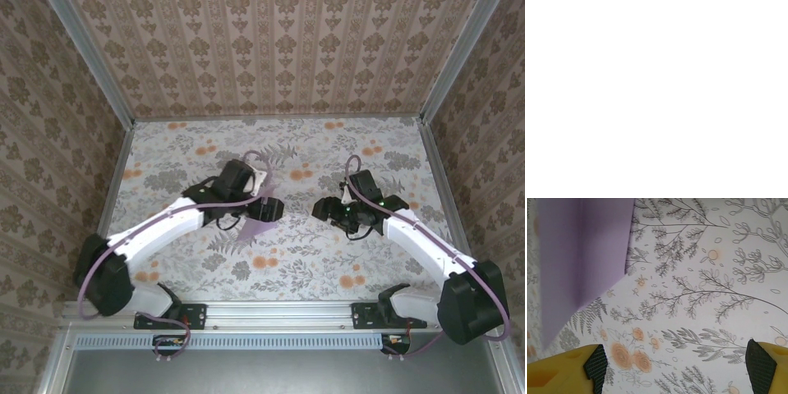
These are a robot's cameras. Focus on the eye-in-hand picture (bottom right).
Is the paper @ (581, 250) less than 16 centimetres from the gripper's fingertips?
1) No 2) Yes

1

